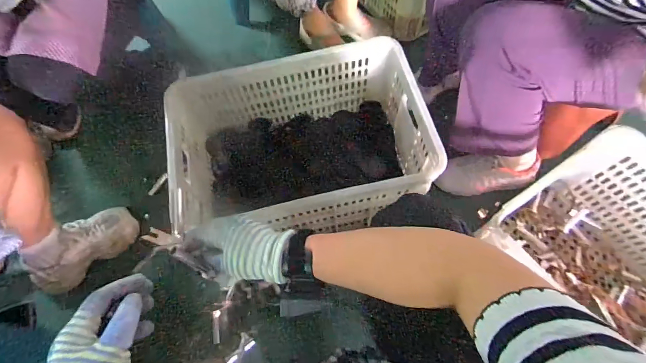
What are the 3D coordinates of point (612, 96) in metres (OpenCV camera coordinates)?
(0.538, -0.159, 0.646)

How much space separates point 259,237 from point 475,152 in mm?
631

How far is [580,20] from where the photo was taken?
0.66 metres

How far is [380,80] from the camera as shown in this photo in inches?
35.05

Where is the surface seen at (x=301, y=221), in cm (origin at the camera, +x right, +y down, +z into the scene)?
(-4.6, 8.3, 72.9)

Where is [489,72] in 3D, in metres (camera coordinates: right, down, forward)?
(0.290, -0.190, 0.607)

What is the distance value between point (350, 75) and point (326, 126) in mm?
176

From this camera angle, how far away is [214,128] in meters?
0.89

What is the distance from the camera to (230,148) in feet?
3.06

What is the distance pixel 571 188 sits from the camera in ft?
2.88

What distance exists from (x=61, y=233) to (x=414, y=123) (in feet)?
2.80

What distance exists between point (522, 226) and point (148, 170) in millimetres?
1043

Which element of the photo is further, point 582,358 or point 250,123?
point 250,123

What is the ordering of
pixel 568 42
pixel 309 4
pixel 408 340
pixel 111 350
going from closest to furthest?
pixel 111 350 → pixel 408 340 → pixel 568 42 → pixel 309 4

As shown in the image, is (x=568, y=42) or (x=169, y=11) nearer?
(x=568, y=42)

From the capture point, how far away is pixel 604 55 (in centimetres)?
64.0

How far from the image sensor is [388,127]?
96.5 cm

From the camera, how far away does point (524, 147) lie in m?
0.78

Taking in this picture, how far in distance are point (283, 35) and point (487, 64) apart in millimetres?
732

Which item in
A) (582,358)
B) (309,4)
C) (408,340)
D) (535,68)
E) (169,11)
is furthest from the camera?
(169,11)

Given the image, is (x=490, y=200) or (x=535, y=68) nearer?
(x=535, y=68)

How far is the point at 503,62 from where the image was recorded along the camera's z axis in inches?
23.38

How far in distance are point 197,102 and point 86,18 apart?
0.28 metres
